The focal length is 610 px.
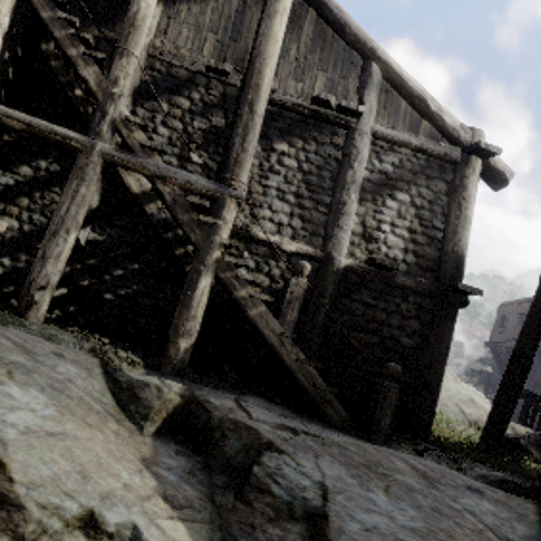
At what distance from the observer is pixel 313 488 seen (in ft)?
24.1

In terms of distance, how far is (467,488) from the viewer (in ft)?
26.8

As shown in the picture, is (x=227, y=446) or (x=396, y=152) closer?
(x=227, y=446)

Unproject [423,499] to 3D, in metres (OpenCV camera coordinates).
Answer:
(1.62, 2.57, 7.59)

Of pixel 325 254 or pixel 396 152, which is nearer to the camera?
pixel 325 254

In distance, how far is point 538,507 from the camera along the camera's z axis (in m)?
8.07

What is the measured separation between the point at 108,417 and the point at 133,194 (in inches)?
221

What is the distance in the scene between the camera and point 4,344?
21.5 feet

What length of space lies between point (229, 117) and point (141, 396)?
270 inches

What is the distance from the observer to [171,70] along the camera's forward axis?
1228 cm

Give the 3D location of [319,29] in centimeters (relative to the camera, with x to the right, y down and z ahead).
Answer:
(93, -512, 1331)

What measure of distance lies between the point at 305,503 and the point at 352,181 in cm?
734

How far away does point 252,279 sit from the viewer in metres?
9.92

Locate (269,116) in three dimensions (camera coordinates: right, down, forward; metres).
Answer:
(-0.11, -3.21, 12.80)

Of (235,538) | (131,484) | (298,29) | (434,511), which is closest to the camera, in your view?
(131,484)

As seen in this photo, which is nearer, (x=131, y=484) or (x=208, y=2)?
(x=131, y=484)

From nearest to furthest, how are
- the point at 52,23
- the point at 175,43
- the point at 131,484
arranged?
the point at 131,484, the point at 52,23, the point at 175,43

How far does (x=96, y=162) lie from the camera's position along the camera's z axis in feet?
30.9

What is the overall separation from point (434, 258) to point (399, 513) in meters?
7.07

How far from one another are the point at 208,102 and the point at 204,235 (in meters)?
3.83

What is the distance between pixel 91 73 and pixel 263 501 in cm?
694

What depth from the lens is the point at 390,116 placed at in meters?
13.6

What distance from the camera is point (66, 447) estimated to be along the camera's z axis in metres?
5.78
